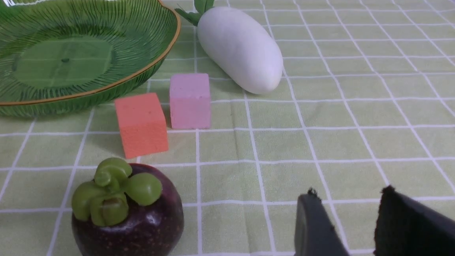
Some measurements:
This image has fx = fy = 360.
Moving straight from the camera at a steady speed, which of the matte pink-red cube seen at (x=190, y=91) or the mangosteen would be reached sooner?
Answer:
The mangosteen
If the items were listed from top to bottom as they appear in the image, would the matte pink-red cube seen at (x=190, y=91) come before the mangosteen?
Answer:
Yes
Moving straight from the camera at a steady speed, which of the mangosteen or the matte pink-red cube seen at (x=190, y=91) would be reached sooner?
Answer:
The mangosteen
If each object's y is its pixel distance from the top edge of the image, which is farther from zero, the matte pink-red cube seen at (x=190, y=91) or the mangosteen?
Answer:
The mangosteen
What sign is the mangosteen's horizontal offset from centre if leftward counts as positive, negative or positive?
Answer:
Positive
